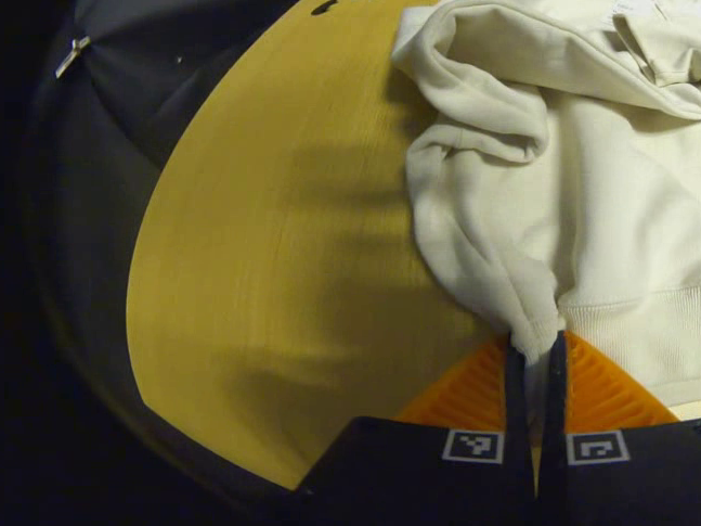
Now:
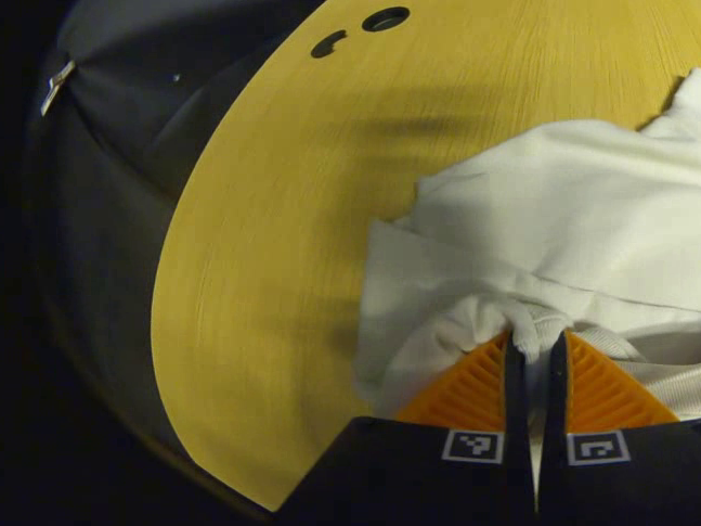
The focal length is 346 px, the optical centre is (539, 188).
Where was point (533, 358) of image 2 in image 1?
on the gripper
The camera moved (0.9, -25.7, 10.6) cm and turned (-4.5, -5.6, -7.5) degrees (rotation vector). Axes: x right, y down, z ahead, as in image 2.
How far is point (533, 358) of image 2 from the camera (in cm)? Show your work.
Match in image 1: it moves with the camera, so can't triangulate
Estimated depth ≈ 11.5 cm
